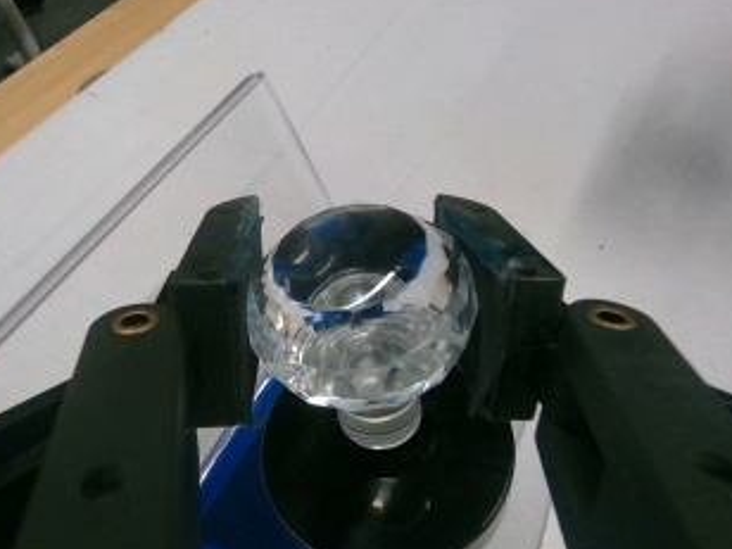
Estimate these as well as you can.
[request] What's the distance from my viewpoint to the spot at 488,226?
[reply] 0.101 m
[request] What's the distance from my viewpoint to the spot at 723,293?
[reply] 0.230 m
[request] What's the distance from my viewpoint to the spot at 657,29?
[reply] 0.349 m
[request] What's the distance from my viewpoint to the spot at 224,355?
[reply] 0.081 m
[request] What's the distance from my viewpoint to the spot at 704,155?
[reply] 0.280 m
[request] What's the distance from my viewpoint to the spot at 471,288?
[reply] 0.093 m
